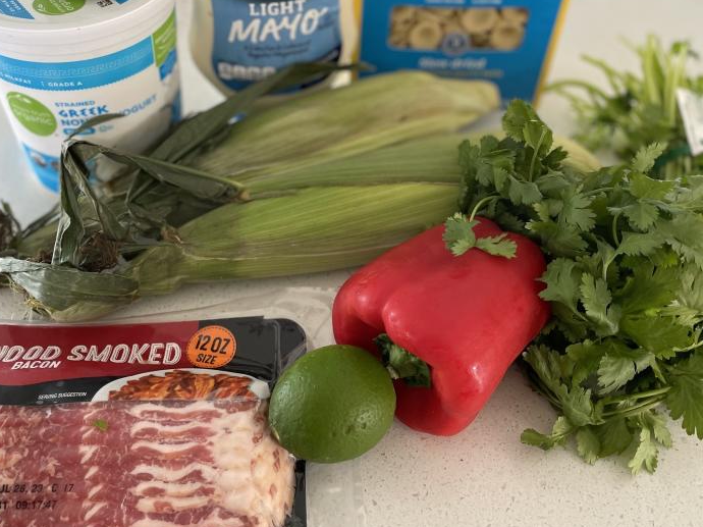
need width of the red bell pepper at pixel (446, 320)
Approximately 7.9 centimeters.
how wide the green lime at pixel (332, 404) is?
Approximately 4.7 centimeters.
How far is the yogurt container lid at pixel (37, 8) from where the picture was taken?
Approximately 50.0 centimeters.
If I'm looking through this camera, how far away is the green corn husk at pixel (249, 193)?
Approximately 54.2 centimeters.
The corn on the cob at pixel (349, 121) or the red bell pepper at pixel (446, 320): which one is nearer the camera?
The red bell pepper.
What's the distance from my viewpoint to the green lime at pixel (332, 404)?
Approximately 44.9 centimeters.
